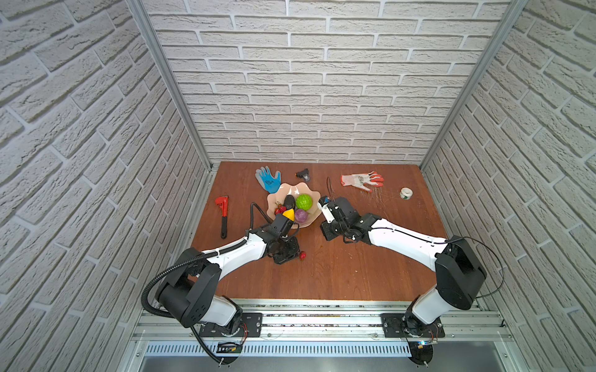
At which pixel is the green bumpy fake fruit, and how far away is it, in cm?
(304, 202), 99.4 cm
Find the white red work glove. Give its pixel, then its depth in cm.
(363, 181), 117.7 cm
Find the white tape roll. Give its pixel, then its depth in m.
(406, 193), 1.105 m
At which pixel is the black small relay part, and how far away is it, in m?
(304, 174), 1.187 m
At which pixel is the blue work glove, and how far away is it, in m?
(271, 184), 1.144 m
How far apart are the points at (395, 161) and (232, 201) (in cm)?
90.8
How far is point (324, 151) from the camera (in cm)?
121.4
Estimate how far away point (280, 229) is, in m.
0.710
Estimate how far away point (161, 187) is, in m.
0.863
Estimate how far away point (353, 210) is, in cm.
68.6
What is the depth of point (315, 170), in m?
1.234
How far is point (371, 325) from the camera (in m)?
0.772
